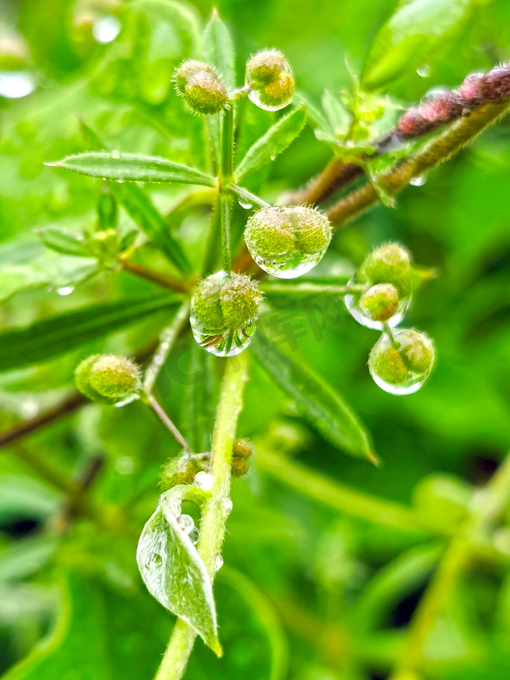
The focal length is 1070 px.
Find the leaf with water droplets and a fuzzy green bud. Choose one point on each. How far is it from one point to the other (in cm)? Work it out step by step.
Leaf with water droplets: at (132, 169), depth ≈ 6.3 cm
Fuzzy green bud: at (287, 231), depth ≈ 5.9 cm
Difference across the image ≈ 1.0 cm
Depth difference = 6.3 − 5.9 = 0.4 cm
Total distance = √(difference across the image² + depth difference²) = √(1.0² + 0.4²) = 1.1 cm
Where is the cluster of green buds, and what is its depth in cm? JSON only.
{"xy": [385, 314], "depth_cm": 6.4}
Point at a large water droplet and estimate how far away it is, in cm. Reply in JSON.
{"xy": [221, 335], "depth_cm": 6.3}
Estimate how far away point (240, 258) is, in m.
0.078
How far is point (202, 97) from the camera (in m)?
0.061
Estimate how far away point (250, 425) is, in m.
0.094
